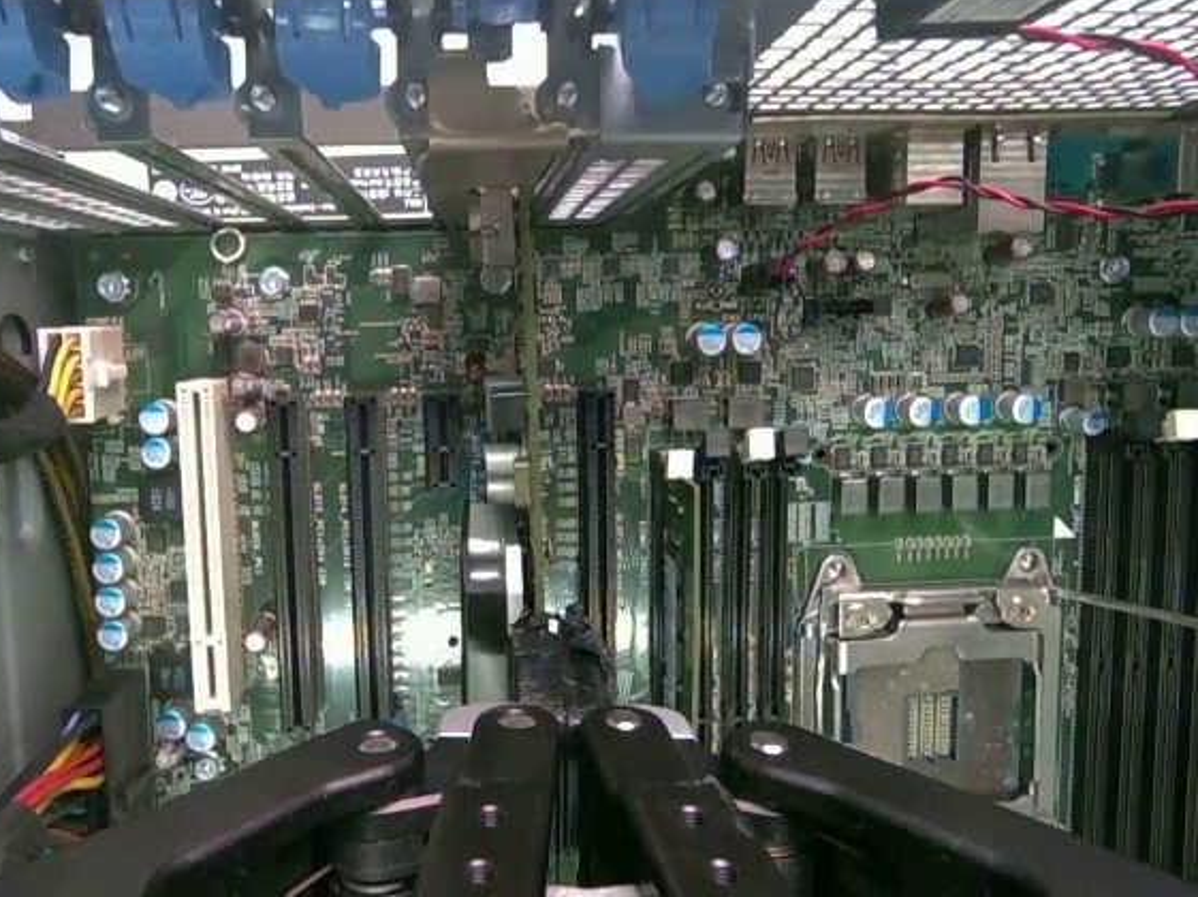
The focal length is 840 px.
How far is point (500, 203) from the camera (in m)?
0.154
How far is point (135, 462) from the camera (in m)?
0.223
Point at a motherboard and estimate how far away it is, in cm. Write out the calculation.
Position in the image: (810, 481)
Opposite edges: (93, 465), (1087, 493)
Span in the image = √((1087 - 93)² + (493 - 465)²) = 994 px
Physical span ≈ 27.5 cm
Depth = focal length · physical span / span in the image = 840 · 27.5 / 994 = 23.2 cm
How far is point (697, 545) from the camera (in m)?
0.228
